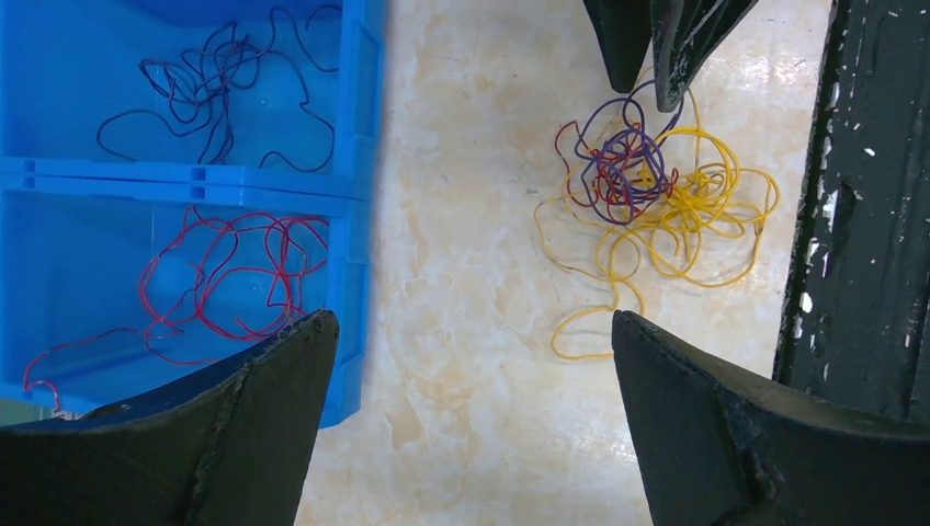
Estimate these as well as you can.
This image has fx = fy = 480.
How far would the fingers have to move in a straight line to touch the blue bin seen at (86,227)? Tell me briefly.

I'd put it at 369 mm.

